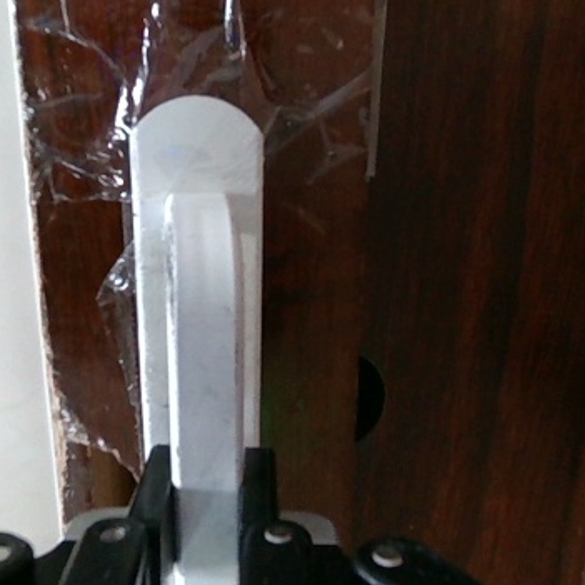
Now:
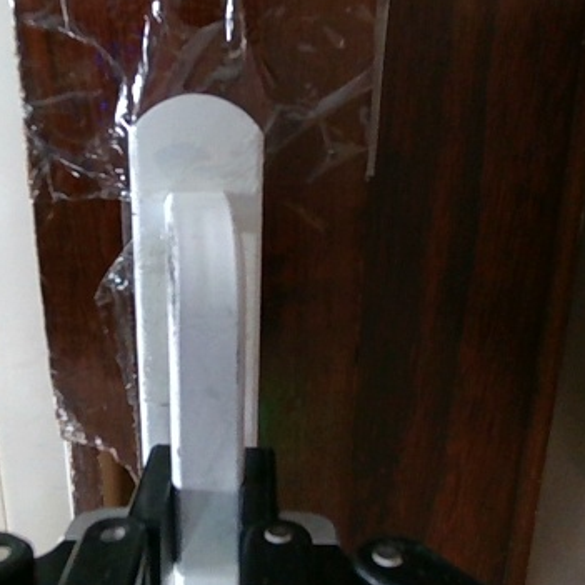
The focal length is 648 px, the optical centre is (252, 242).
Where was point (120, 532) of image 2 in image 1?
on the gripper
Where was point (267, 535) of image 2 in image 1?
on the gripper
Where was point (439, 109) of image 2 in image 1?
[479, 125]
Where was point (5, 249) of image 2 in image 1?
out of view
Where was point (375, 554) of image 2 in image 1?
on the gripper
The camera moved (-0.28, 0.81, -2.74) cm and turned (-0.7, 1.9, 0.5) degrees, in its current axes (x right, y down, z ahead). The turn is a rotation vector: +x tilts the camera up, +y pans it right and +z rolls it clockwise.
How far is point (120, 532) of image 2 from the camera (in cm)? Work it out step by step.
Same point in image 1: it moves with the camera, so can't triangulate
Estimated depth ~ 11.5 cm
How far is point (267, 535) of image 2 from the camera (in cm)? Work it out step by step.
Same point in image 1: it moves with the camera, so can't triangulate
Estimated depth ~ 11.5 cm
